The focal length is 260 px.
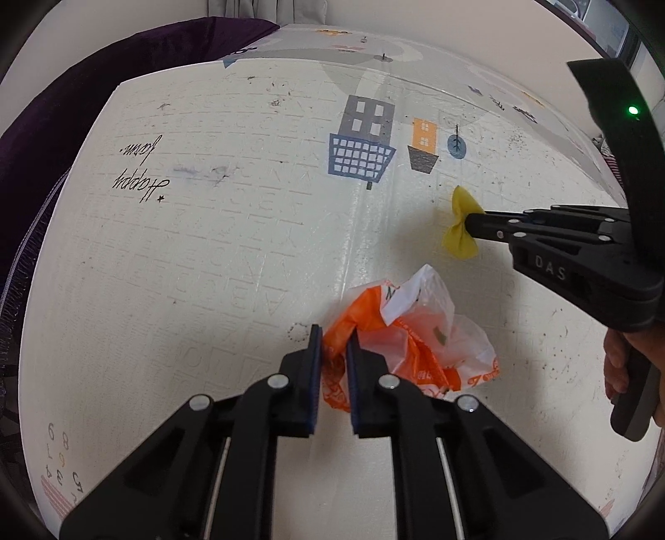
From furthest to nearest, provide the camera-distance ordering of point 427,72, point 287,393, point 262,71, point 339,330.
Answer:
point 427,72 → point 262,71 → point 339,330 → point 287,393

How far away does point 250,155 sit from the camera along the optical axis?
0.721ft

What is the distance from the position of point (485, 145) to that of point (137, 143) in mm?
447

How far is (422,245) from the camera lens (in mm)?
193

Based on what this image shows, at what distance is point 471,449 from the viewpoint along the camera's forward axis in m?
0.043

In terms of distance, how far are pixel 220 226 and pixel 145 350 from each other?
11.3 centimetres

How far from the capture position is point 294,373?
0.079 metres

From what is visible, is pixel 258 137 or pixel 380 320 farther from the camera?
pixel 258 137

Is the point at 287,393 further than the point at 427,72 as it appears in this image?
No

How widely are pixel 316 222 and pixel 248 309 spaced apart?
0.083 m

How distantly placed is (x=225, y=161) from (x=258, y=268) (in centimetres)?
12.4

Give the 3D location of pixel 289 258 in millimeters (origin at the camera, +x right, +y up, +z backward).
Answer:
(-31, 8, -179)

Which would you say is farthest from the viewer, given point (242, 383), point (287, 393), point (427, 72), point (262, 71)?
point (427, 72)

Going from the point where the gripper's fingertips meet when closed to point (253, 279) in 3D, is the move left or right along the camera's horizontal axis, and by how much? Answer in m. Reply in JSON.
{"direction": "left", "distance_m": 0.055}

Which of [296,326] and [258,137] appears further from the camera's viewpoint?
[258,137]

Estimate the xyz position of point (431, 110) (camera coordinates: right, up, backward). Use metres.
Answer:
(0.127, 0.206, -0.267)

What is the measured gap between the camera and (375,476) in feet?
0.396

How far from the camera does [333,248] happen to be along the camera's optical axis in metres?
0.184

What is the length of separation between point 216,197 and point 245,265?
0.249 ft

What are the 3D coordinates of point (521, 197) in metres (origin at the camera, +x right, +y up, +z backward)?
(0.218, 0.083, -0.228)

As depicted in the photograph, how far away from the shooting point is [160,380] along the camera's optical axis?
132mm

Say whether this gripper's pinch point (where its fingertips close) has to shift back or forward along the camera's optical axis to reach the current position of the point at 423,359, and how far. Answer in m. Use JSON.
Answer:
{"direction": "back", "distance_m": 0.021}

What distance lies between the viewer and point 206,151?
220mm

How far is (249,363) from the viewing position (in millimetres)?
146

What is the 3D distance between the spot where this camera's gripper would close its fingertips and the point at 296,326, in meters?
0.037

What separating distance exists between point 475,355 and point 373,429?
0.244 ft

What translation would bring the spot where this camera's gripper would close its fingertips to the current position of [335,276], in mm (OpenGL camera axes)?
(1, 30, -45)
